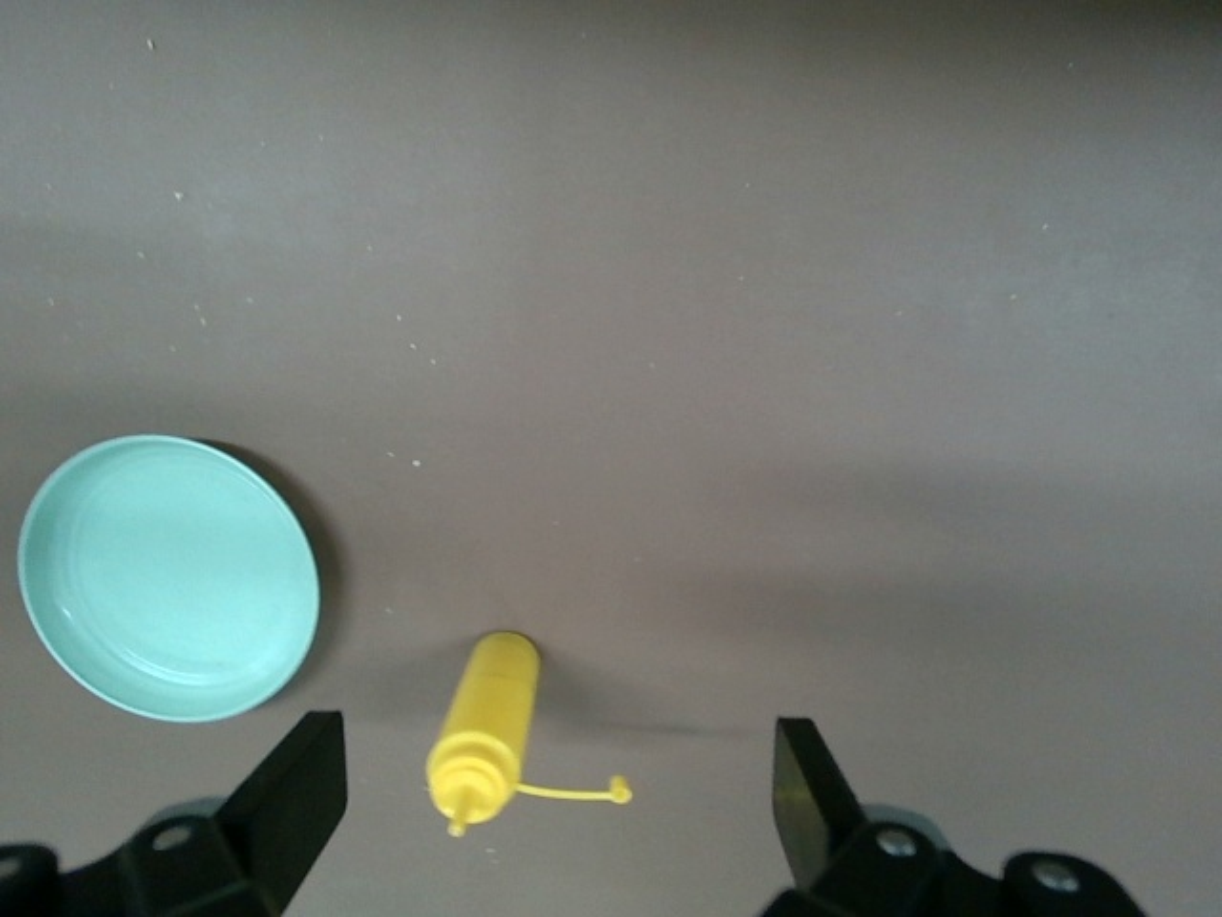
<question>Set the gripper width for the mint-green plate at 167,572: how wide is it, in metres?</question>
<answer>About 0.198 m</answer>
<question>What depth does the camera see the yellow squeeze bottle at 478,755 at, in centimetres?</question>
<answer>About 37.8 cm</answer>
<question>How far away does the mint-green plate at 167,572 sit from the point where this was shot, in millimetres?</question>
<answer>About 506 mm</answer>
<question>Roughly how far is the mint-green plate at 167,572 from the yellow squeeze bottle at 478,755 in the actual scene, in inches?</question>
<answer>About 11.1 in</answer>
